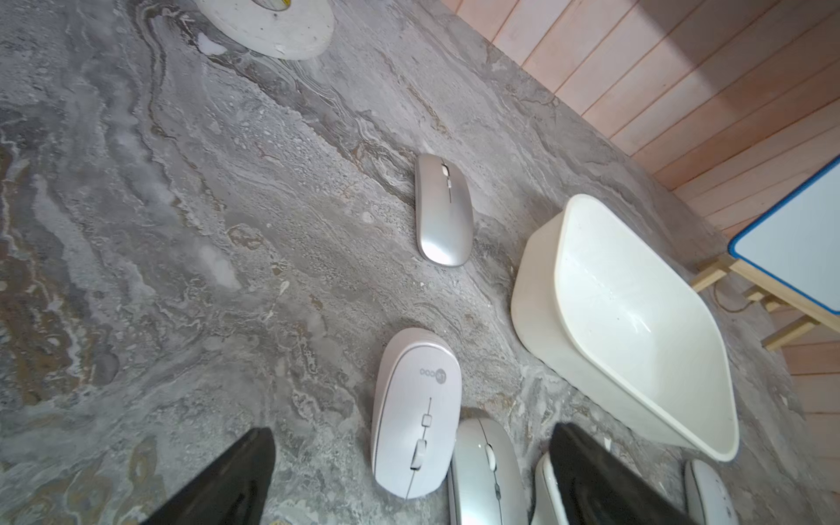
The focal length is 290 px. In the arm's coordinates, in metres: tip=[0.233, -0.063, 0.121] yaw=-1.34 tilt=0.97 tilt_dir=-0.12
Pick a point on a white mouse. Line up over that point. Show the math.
White mouse: at (418, 379)
Where the gripper would land: (336, 421)
Offset right in the picture ≈ 0.043 m
Offset up in the picture ≈ 0.022 m
Picture right, in the arm's axes = (cos(yaw), sin(yaw)) = (cos(-1.34), sin(-1.34)) = (0.229, -0.973)
Picture up, in the arm's axes = (-sin(yaw), cos(yaw)) = (0.973, 0.229)
Move = offset right · picture right + offset up · picture up = 0.043 · (0.229, -0.973) + 0.022 · (0.973, 0.229) = (0.031, -0.037) m
New position = tip + move = (0.233, -0.063) + (0.031, -0.037) = (0.264, -0.100) m
Distance to move = √(0.031² + (-0.037)²) = 0.048 m
Lined up before moving (within 0.02 m)? 0.048 ≥ 0.02, so no
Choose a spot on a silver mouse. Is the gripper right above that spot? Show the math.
Silver mouse: at (441, 192)
Where the gripper would land: (336, 421)
Offset right in the picture ≈ 0.070 m
Offset up in the picture ≈ 0.170 m
Picture right, in the arm's axes = (cos(yaw), sin(yaw)) = (cos(-1.34), sin(-1.34)) = (0.229, -0.973)
Picture up, in the arm's axes = (-sin(yaw), cos(yaw)) = (0.973, 0.229)
Move = offset right · picture right + offset up · picture up = 0.070 · (0.229, -0.973) + 0.170 · (0.973, 0.229) = (0.181, -0.029) m
New position = tip + move = (0.233, -0.063) + (0.181, -0.029) = (0.414, -0.092) m
Distance to move = √(0.181² + (-0.029)²) = 0.183 m
Lined up (within 0.02 m)? 0.183 ≥ 0.02, so no
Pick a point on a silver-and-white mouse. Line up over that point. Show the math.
Silver-and-white mouse: at (485, 480)
Where the gripper would land: (336, 421)
Offset right in the picture ≈ 0.096 m
Offset up in the picture ≈ -0.034 m
Picture right, in the arm's axes = (cos(yaw), sin(yaw)) = (cos(-1.34), sin(-1.34)) = (0.229, -0.973)
Picture up, in the arm's axes = (-sin(yaw), cos(yaw)) = (0.973, 0.229)
Move = offset right · picture right + offset up · picture up = 0.096 · (0.229, -0.973) + (-0.034) · (0.973, 0.229) = (-0.011, -0.101) m
New position = tip + move = (0.233, -0.063) + (-0.011, -0.101) = (0.222, -0.164) m
Distance to move = √((-0.011)² + (-0.101)²) = 0.102 m
Lined up before moving (within 0.02 m)? 0.102 ≥ 0.02, so no
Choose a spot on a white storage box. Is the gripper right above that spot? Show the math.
White storage box: at (614, 321)
Where the gripper would land: (336, 421)
Offset right in the picture ≈ 0.312 m
Offset up in the picture ≈ 0.091 m
Picture right, in the arm's axes = (cos(yaw), sin(yaw)) = (cos(-1.34), sin(-1.34)) = (0.229, -0.973)
Picture up, in the arm's axes = (-sin(yaw), cos(yaw)) = (0.973, 0.229)
Move = offset right · picture right + offset up · picture up = 0.312 · (0.229, -0.973) + 0.091 · (0.973, 0.229) = (0.160, -0.283) m
New position = tip + move = (0.233, -0.063) + (0.160, -0.283) = (0.393, -0.346) m
Distance to move = √(0.160² + (-0.283)²) = 0.325 m
Lined up (within 0.02 m)? 0.325 ≥ 0.02, so no
